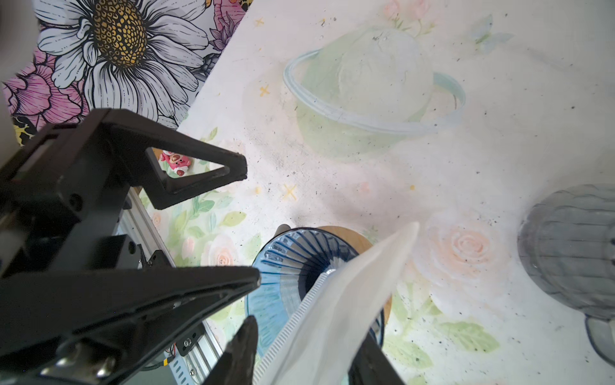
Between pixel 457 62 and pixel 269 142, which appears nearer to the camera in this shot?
pixel 457 62

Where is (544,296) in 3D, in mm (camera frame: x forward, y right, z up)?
(219, 248, -87)

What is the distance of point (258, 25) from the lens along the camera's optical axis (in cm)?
41.4

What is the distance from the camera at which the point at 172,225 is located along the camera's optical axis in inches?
18.16

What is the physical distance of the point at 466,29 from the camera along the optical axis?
0.271 meters

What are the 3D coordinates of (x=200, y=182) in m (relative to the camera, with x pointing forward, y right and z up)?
(0.159, -0.075, 0.015)

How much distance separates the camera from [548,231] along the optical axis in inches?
7.60

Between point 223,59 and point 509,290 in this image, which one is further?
point 223,59

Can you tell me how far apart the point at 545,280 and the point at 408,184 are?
0.148 metres

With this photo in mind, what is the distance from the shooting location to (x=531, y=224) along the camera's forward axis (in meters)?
0.211

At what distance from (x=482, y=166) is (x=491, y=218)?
57mm

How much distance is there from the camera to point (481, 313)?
0.237m

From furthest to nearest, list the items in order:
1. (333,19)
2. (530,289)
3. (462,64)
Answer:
(333,19)
(462,64)
(530,289)

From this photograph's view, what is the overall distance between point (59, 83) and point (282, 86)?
1.240ft

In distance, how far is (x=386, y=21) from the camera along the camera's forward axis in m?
0.313

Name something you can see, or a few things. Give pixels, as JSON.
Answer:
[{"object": "white paper coffee filter", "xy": [346, 300]}]

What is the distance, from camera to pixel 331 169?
0.326 meters

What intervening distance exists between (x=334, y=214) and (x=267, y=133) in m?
0.183
